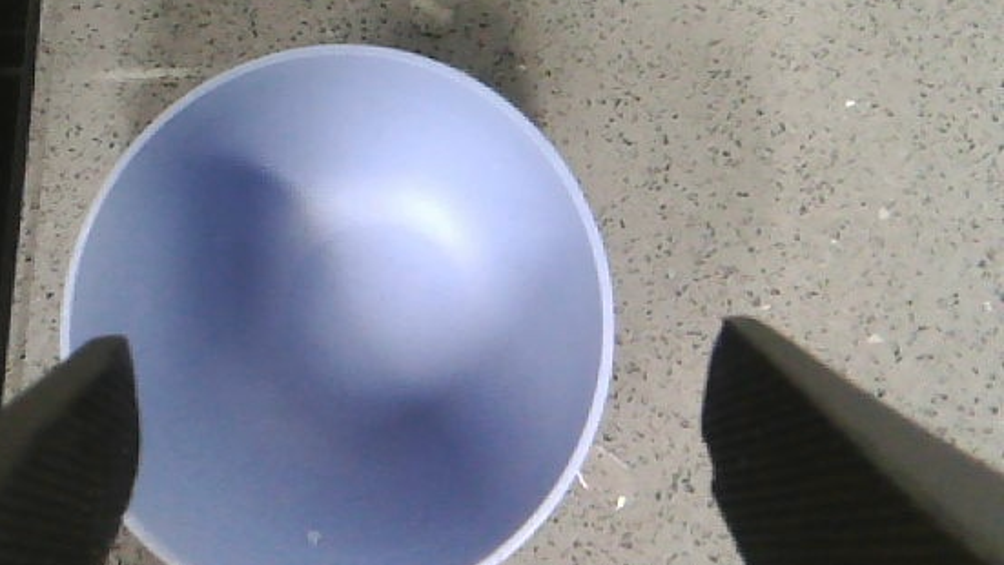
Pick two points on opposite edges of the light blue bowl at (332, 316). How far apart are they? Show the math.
True size ~ 14.9 cm
Edge pixels: (62, 325), (613, 325)
Size in pixels = 613 - 62 = 551 px
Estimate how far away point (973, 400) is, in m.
0.278
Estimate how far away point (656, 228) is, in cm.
30.1
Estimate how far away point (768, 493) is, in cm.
10.2
